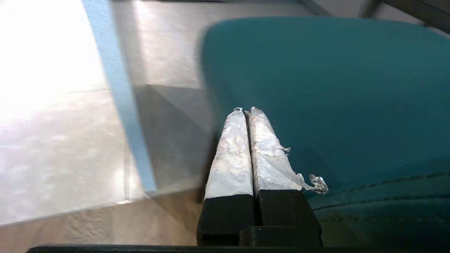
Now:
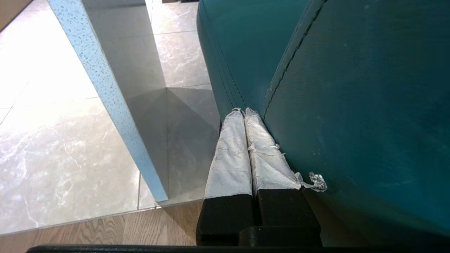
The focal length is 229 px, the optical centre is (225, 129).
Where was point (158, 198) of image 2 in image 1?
[147, 188]
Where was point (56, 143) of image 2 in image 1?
[34, 137]
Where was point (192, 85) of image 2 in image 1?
[174, 84]
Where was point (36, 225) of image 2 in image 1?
[18, 218]
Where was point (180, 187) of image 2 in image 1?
[167, 178]
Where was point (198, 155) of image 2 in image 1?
[183, 148]
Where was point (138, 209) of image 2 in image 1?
[127, 200]
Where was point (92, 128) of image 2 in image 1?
[74, 122]
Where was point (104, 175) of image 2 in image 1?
[89, 168]
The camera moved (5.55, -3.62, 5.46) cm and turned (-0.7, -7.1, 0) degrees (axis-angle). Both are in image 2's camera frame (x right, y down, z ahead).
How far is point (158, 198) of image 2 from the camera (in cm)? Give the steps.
In image 1: (147, 188)
Lens distortion: small
With the camera's turn undone = (147, 188) rotated by (0.7, 7.1, 0) degrees = (178, 183)
Parallax in x = 178 − 158 = 20 px
Pixels from centre = 178 − 225 = -47 px
Depth = (focal length × move right − pixels from centre × move ahead) / parallax = (229 × 5.55 − (-47) × 5.46) / 20 = (1270.95 − (-256.62)) / 20 = 1527.57 / 20 = 76.4 cm
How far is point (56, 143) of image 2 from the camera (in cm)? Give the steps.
In image 1: (34, 137)
Lens distortion: small
With the camera's turn undone = (34, 137) rotated by (0.7, 7.1, 0) degrees = (78, 134)
Parallax in x = 78 − 56 = 22 px
Pixels from centre = 78 − 225 = -147 px
Depth = (focal length × move right − pixels from centre × move ahead) / parallax = (229 × 5.55 − (-147) × 5.46) / 22 = (1270.95 − (-802.62)) / 22 = 2073.57 / 22 = 94.3 cm
